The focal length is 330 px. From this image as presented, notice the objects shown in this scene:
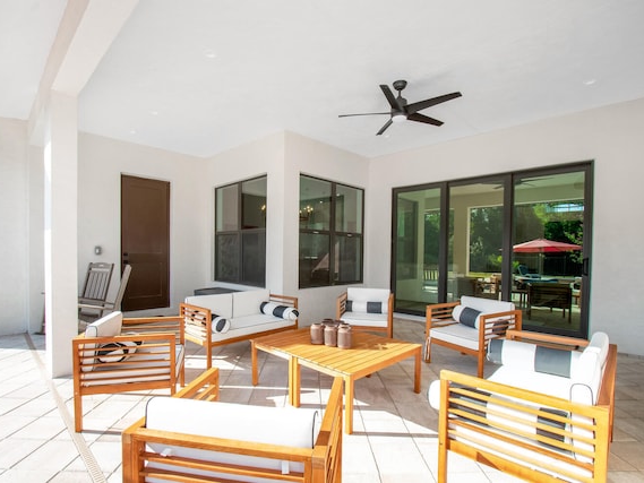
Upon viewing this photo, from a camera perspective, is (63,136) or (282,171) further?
(282,171)

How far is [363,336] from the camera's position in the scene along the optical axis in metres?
3.34

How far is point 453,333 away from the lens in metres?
3.60

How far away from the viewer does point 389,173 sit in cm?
639

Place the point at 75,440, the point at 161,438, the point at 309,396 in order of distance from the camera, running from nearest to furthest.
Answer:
1. the point at 161,438
2. the point at 75,440
3. the point at 309,396

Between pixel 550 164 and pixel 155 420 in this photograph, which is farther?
pixel 550 164

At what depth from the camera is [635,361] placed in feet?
12.5

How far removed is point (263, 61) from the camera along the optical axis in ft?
10.7

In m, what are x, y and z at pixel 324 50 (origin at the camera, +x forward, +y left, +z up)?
(3.06, -0.02, 1.75)

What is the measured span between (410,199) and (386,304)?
2500mm

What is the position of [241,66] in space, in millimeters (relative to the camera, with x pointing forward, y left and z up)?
(3354, 796, 1746)

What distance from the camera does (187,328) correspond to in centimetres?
369

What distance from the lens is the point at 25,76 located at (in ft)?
11.8

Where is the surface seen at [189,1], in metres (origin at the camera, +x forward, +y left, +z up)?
(2.46, 0.96, 1.75)

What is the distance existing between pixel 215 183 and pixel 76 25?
4257 mm

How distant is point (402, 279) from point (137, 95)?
4996 millimetres

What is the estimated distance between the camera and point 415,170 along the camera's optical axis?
6.01 meters

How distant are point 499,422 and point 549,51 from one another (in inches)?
128

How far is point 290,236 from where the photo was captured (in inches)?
206

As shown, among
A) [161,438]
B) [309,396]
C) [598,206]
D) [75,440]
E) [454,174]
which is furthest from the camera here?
[454,174]

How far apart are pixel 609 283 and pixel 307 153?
4.53 metres

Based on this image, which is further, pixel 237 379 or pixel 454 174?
pixel 454 174

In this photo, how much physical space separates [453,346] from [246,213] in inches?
161
